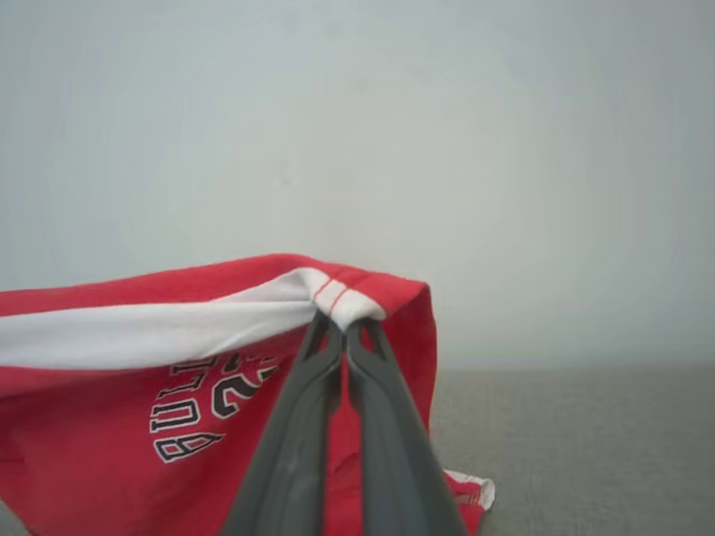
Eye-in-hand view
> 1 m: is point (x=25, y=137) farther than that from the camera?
nope
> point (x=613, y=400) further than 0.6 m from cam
nope
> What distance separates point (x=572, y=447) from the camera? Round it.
0.25 m
